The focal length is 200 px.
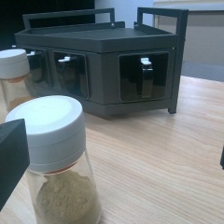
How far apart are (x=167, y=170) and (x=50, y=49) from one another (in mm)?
307

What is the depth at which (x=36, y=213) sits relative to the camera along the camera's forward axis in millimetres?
177

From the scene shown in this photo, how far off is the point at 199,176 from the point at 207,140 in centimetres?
8.6

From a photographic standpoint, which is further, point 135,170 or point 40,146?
point 135,170

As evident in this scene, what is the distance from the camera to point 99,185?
0.852 feet

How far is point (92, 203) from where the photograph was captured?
0.190 m

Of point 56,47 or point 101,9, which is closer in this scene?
point 56,47

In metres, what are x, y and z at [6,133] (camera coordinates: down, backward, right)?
(0.008, -0.074, -0.039)

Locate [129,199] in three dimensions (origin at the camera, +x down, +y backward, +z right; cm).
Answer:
(10.3, -23.9, 2.0)

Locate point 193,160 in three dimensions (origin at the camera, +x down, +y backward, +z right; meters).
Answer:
(0.069, -0.290, 0.115)

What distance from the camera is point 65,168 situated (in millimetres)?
154

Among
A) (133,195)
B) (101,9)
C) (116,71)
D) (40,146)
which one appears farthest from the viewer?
(101,9)

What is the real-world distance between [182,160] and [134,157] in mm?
67

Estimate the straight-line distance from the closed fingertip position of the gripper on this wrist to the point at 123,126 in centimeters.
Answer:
26.8

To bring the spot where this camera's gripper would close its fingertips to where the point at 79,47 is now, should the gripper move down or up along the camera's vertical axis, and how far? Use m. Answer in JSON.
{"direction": "up", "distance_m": 0.117}

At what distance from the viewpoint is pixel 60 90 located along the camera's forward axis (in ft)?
1.452

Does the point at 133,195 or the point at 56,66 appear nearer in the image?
the point at 133,195

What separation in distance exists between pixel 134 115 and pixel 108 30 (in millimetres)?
293

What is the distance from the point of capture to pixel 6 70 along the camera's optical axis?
330 millimetres

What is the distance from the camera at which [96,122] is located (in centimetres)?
39.5

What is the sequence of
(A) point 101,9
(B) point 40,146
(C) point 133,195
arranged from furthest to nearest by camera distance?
1. (A) point 101,9
2. (C) point 133,195
3. (B) point 40,146

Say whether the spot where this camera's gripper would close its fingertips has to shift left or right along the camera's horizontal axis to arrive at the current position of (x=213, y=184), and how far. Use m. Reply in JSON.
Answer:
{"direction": "right", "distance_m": 0.119}

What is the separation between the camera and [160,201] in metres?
0.234

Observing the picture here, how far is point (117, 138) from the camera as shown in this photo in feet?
1.138

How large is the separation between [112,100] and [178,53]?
13.5 cm

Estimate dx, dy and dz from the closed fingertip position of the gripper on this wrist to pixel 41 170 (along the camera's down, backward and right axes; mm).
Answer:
(36, -35, -57)

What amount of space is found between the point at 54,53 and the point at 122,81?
152mm
